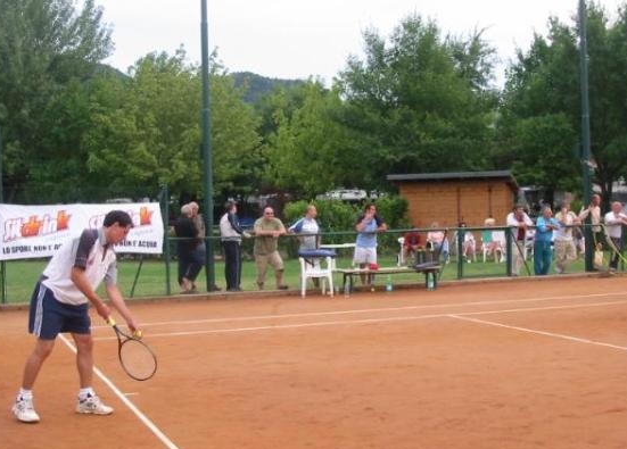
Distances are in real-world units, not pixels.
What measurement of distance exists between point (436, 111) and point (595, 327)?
27468 mm

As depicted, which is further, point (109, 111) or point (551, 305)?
point (109, 111)

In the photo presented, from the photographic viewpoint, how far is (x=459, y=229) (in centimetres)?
1990

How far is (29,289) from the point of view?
2019cm

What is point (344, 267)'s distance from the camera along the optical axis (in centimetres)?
2342

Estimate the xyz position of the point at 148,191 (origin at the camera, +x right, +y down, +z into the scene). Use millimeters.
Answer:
(-4736, -947, 26368)

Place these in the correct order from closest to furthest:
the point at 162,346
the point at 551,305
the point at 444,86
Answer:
the point at 162,346
the point at 551,305
the point at 444,86

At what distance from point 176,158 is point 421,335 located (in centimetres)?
2987

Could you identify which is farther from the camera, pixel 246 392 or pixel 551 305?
pixel 551 305

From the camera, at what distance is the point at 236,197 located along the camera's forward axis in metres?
56.2

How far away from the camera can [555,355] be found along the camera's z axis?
10627 millimetres

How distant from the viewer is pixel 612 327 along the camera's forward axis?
1289 cm

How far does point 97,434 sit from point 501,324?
7654 mm

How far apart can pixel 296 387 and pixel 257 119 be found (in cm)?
3888

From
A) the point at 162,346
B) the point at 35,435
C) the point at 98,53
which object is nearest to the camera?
the point at 35,435

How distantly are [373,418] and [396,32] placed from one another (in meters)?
34.3

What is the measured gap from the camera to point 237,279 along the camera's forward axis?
1859 cm

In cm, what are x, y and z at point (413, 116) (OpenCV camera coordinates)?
(425, -459, 3902)

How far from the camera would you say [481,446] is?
22.1 feet

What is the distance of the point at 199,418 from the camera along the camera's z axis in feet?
25.3

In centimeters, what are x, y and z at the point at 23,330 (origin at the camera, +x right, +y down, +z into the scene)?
(-441, 161, 1394)

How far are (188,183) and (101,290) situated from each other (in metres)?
23.8
